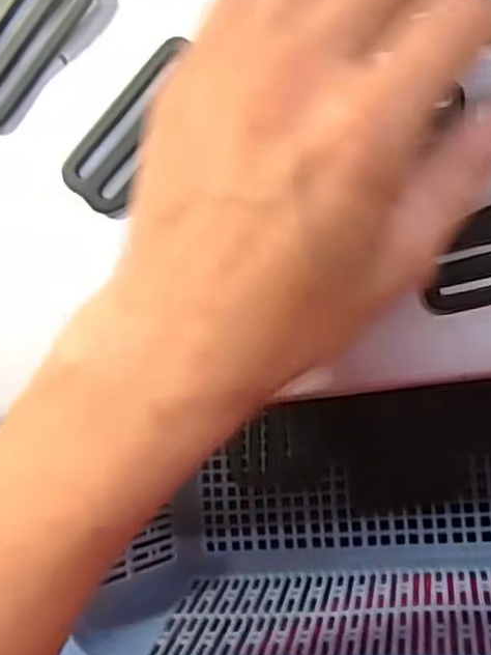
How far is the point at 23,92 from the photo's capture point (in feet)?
0.867

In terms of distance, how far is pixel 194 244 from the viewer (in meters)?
0.178

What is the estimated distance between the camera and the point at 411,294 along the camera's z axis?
0.801ft

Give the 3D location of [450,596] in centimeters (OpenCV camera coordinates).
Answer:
(10.3, 13.5, 39.1)

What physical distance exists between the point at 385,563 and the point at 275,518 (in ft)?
0.217

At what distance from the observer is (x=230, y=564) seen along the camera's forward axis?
1.485 feet

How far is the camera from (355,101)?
160 mm

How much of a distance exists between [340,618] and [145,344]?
0.253 metres

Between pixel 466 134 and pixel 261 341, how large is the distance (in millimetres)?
72

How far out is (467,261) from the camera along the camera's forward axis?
24.1 cm

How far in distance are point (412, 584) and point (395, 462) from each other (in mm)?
65

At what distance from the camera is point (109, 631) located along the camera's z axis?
1.298ft

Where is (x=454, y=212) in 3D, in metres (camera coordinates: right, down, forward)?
(0.052, -0.029, 0.194)

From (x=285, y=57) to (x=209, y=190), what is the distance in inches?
1.28

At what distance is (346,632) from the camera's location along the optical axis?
373mm

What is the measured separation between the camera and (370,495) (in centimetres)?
43.8

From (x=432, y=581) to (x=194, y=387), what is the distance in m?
0.280

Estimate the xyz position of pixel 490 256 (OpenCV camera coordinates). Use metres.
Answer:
(0.076, -0.022, 0.240)
